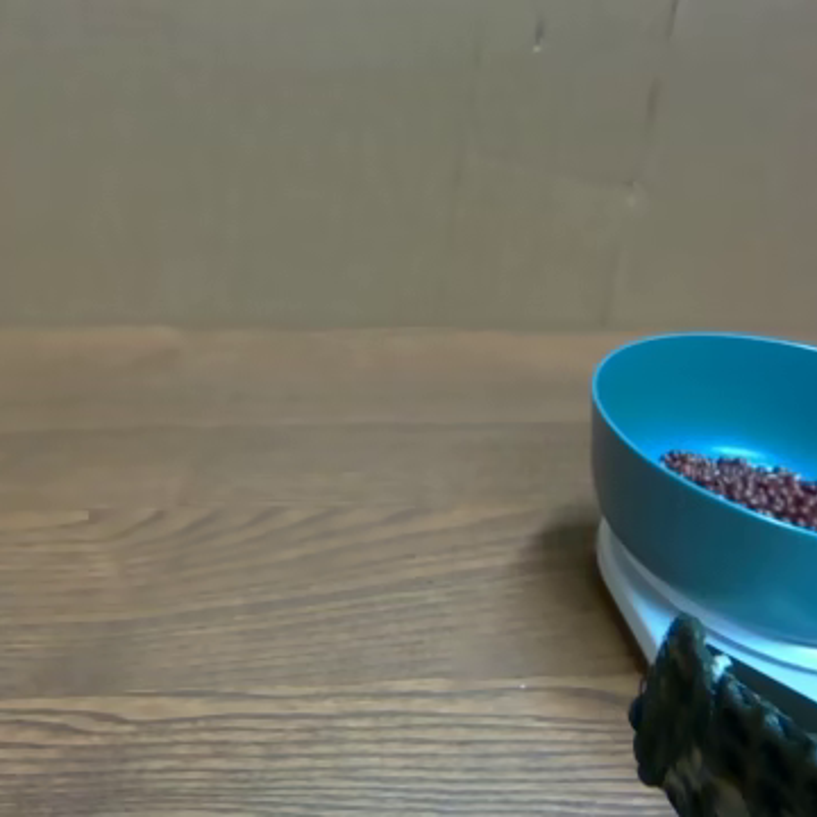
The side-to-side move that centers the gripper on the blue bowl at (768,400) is 23.9 cm right.
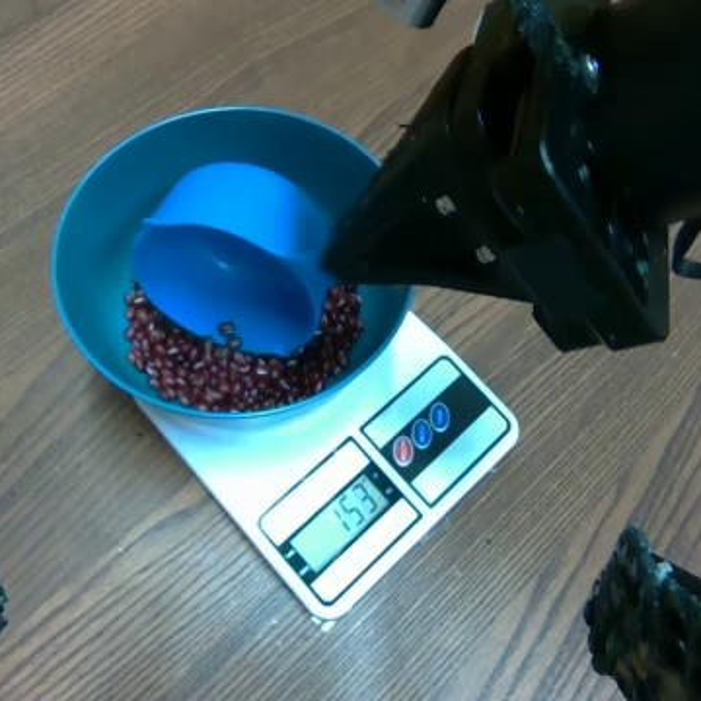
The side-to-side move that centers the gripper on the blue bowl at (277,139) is 1.7 cm left.
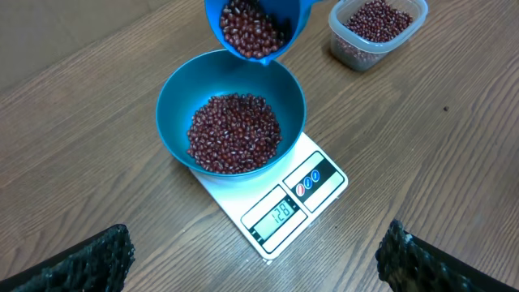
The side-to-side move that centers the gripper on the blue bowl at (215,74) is 6.1 cm left.
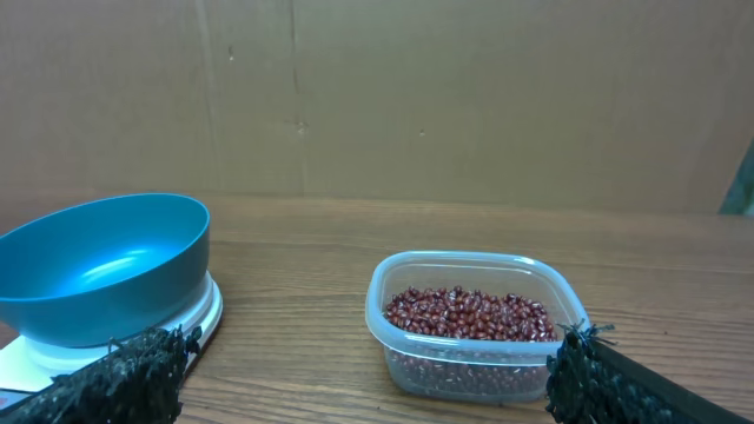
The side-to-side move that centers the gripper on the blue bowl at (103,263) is 27.0 cm left.
